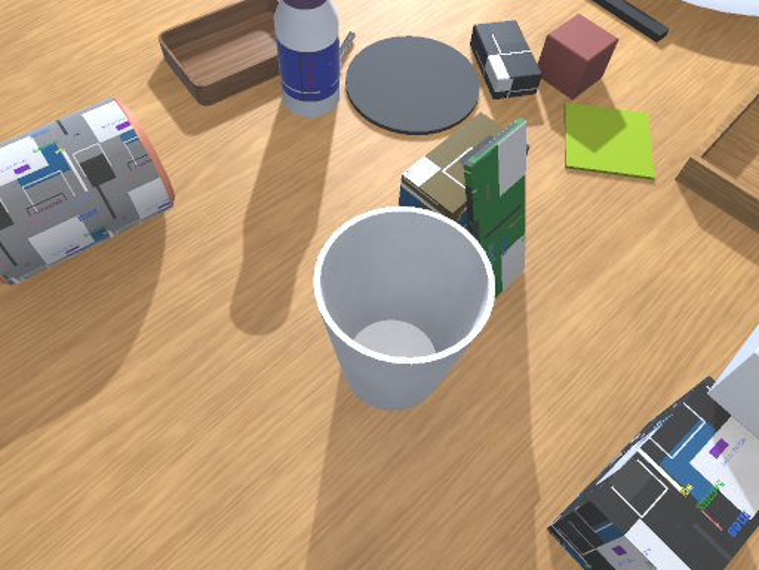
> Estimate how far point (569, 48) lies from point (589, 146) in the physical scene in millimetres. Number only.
72
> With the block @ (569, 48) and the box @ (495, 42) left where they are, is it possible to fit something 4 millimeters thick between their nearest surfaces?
yes
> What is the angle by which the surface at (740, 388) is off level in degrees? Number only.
62
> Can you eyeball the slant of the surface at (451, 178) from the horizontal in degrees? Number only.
0
